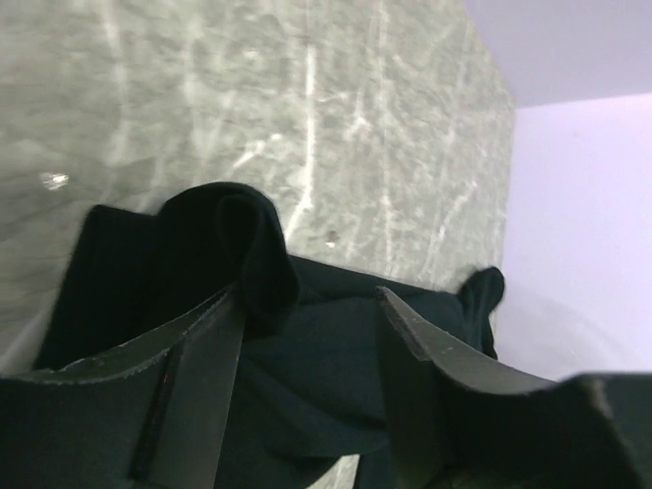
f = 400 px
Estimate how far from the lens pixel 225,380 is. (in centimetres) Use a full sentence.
The distance from the camera to pixel 225,380 is 12.3 cm.

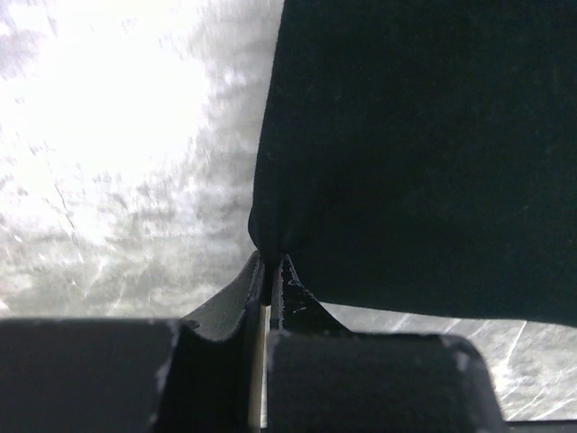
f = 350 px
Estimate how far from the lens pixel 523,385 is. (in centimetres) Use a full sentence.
The distance from the camera to pixel 523,385 is 22.8 cm.

